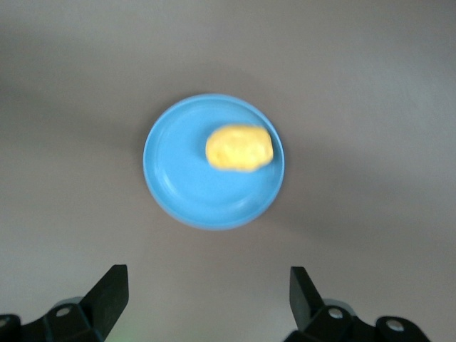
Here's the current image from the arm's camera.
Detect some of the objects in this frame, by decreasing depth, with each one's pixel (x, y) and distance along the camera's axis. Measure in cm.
blue plate: [177, 173], 40.6 cm
yellow sponge: [246, 148], 34.9 cm

